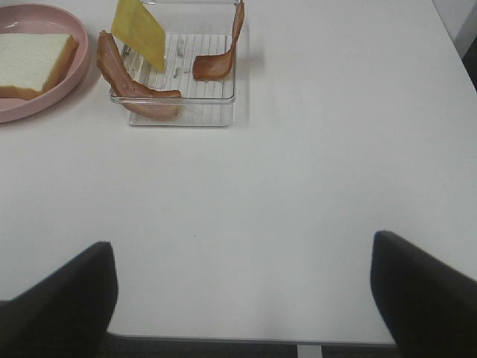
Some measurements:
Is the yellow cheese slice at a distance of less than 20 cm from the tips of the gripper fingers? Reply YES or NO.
NO
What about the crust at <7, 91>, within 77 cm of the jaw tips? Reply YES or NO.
YES
